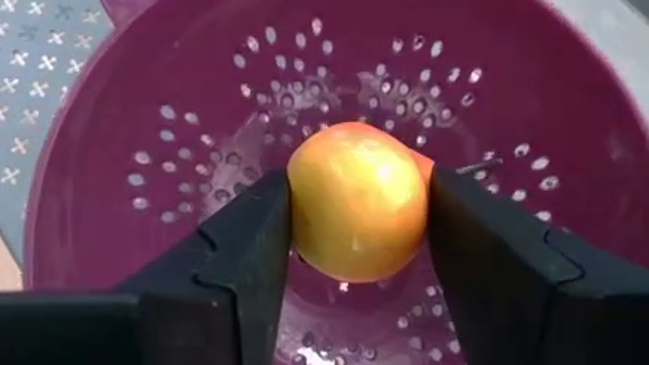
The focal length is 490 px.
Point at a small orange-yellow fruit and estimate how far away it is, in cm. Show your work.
Pixel: (356, 179)
Opposite edges: (352, 122), (364, 281)
Apparent span = sqrt((364 - 352)^2 + (281 - 122)^2) = 159 px
True span: about 3.3 cm
Distance = focal length * true span / apparent span = 490 * 3.3 / 159 = 10.2 cm
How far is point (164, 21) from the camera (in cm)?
12.8
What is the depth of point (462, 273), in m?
0.085
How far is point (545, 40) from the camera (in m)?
0.138
